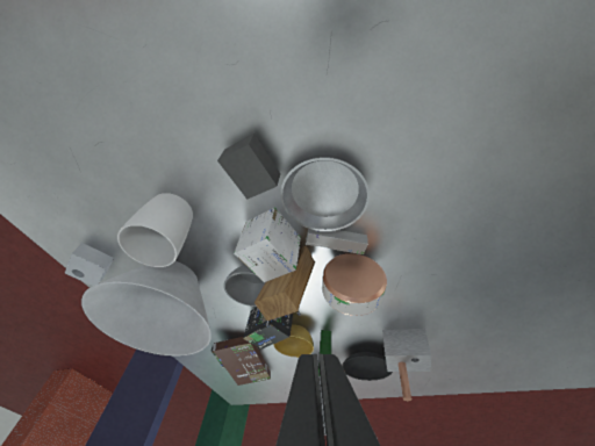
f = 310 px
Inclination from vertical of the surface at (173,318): 31 deg
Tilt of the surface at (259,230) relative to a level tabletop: 90 deg
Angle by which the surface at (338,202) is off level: 0 deg
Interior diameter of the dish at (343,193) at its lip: 0.10 m
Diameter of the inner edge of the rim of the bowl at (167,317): 0.18 m
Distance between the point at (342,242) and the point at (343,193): 0.07 m
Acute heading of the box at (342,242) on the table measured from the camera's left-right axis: 8 deg
